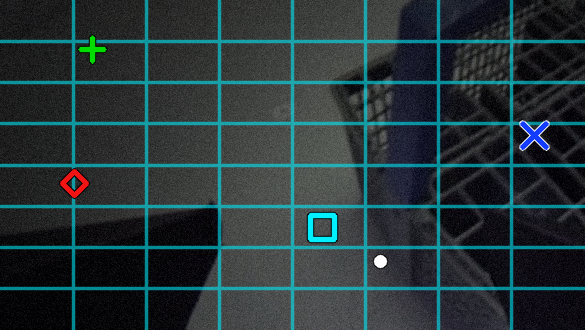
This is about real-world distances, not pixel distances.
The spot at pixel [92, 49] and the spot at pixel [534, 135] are 49.7 cm apart.
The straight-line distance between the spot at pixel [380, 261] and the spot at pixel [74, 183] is 28.5 cm.
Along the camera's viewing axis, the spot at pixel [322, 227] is 32.0 cm out.
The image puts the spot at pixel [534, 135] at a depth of 18.6 cm.
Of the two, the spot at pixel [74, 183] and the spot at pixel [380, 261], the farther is the spot at pixel [74, 183].
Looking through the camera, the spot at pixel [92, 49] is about 50.7 cm away.
